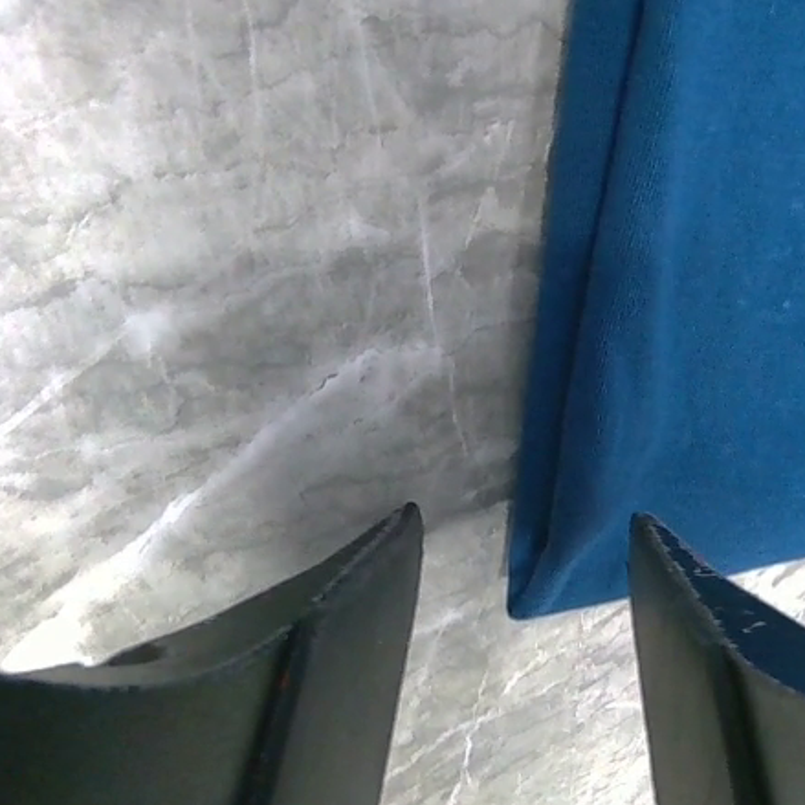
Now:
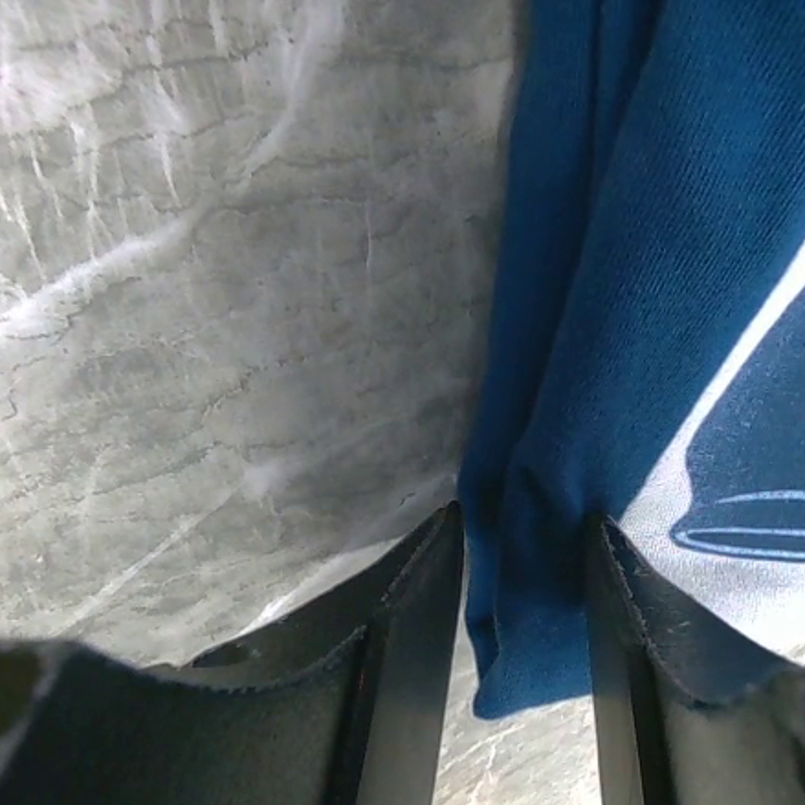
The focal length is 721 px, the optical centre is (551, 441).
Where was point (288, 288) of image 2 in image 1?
[159, 80]
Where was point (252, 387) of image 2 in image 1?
[124, 205]
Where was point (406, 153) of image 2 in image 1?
out of view
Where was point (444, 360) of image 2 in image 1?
[356, 200]
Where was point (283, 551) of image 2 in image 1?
[182, 431]
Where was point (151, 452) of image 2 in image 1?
[7, 275]
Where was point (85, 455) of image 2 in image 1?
out of view
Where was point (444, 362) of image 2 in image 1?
[356, 202]
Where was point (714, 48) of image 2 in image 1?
out of view
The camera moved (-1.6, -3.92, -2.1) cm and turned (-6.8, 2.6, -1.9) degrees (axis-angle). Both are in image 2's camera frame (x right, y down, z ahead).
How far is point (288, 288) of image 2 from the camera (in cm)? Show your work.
In image 1: (159, 80)
Lens distortion: small
With the camera's turn undone = (159, 80) rotated by (6.8, -2.6, 1.9) degrees = (100, -62)
Disparity in y = -62 - 288 = -350 px
Pixels from centre = -62 - 441 = -503 px
Depth = (focal length × move down - pixels from centre × move ahead) / disparity = (721 × (-3.92) - (-503) × (-2.1)) / (-350) = (-2826.32 - 1056.3) / (-350) = -3882.62 / (-350) = 11.1 cm
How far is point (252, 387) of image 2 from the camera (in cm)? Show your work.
In image 1: (124, 205)
Lens distortion: small
With the camera's turn undone = (124, 205) rotated by (6.8, -2.6, 1.9) degrees = (66, 81)
Disparity in y = 81 - 387 = -306 px
Pixels from centre = 81 - 441 = -360 px
Depth = (focal length × move down - pixels from centre × move ahead) / disparity = (721 × (-3.92) - (-360) × (-2.1)) / (-306) = (-2826.32 - 756) / (-306) = -3582.32 / (-306) = 11.7 cm
